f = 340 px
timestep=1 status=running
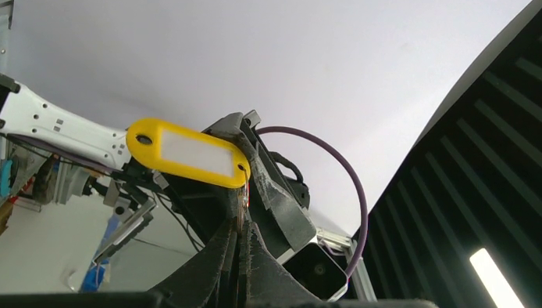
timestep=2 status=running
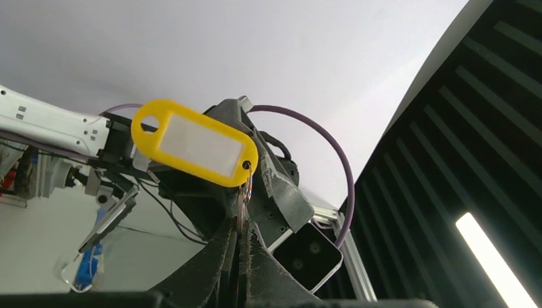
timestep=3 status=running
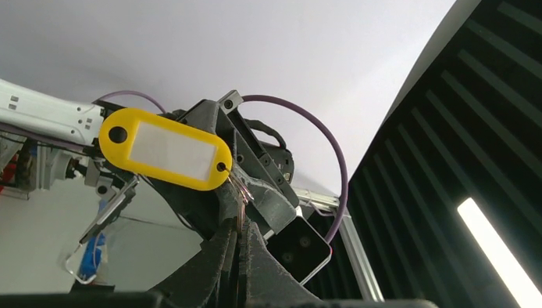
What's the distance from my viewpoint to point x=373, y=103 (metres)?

0.81 m

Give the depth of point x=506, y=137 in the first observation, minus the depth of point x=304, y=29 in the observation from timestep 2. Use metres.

1.38 m

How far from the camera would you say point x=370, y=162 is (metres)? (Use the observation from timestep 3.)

3.15 m

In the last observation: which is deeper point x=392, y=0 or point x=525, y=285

point x=525, y=285

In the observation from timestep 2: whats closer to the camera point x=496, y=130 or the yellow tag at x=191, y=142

the yellow tag at x=191, y=142

